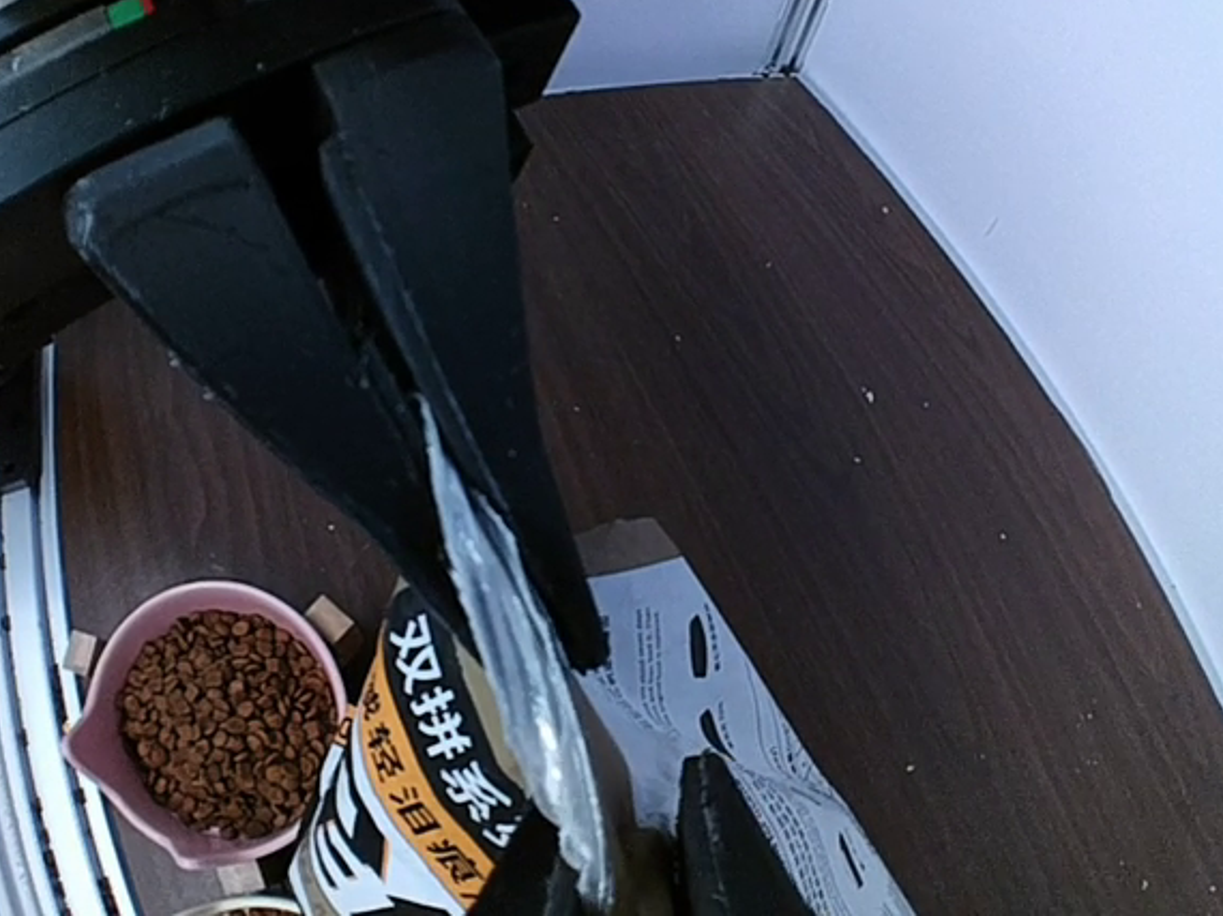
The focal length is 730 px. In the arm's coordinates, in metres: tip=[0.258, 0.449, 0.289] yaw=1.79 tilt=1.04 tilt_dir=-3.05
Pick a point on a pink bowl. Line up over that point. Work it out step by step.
Pink bowl: at (93, 745)
Spot straight below the gripper: (523, 824)
Offset right in the image ≈ -0.195 m
Offset up in the image ≈ 0.002 m
Image right, in the arm's axes = (cos(yaw), sin(yaw)) = (cos(1.79), sin(1.79)) = (-0.217, 0.976)
Image up, in the arm's axes = (-sin(yaw), cos(yaw)) = (-0.976, -0.217)
Move = offset right × image right + offset up × image up = -0.195 × (-0.217, 0.976) + 0.002 × (-0.976, -0.217) = (0.040, -0.191) m
New position = tip + move = (0.258, 0.449) + (0.040, -0.191) = (0.298, 0.258) m
Distance to move = √(0.040² + (-0.191)²) = 0.195 m
Lined up to begin with (within 0.02 m)? 0.195 ≥ 0.02, so no
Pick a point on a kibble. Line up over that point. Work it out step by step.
Kibble: at (226, 702)
Spot straight below the gripper: (523, 824)
Offset right in the image ≈ -0.137 m
Offset up in the image ≈ 0.037 m
Image right, in the arm's axes = (cos(yaw), sin(yaw)) = (cos(1.79), sin(1.79)) = (-0.217, 0.976)
Image up, in the arm's axes = (-sin(yaw), cos(yaw)) = (-0.976, -0.217)
Move = offset right × image right + offset up × image up = -0.137 × (-0.217, 0.976) + 0.037 × (-0.976, -0.217) = (-0.006, -0.142) m
New position = tip + move = (0.258, 0.449) + (-0.006, -0.142) = (0.252, 0.307) m
Distance to move = √((-0.006)² + (-0.142)²) = 0.142 m
Lined up to begin with (within 0.02 m)? 0.142 ≥ 0.02, so no
